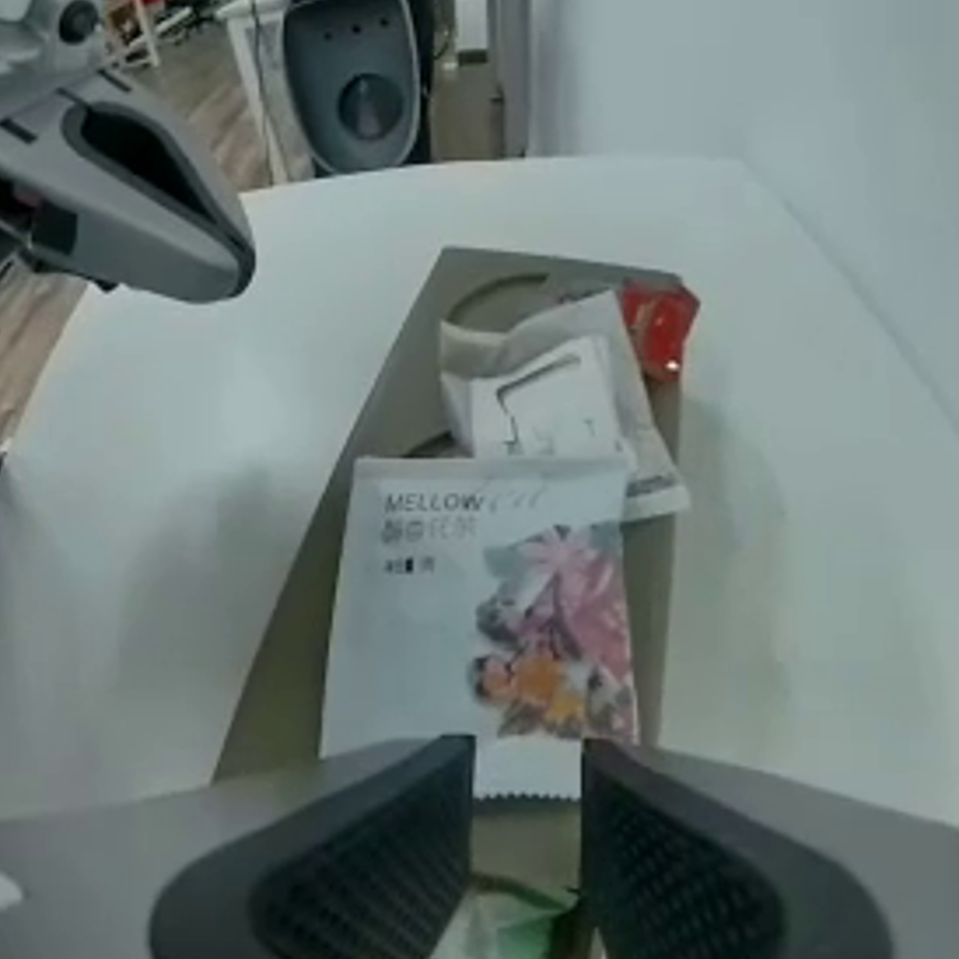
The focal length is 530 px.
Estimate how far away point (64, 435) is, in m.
0.272
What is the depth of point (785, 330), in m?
0.320
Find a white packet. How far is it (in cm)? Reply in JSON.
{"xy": [477, 589], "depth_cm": 14.2}
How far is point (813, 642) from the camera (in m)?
0.215
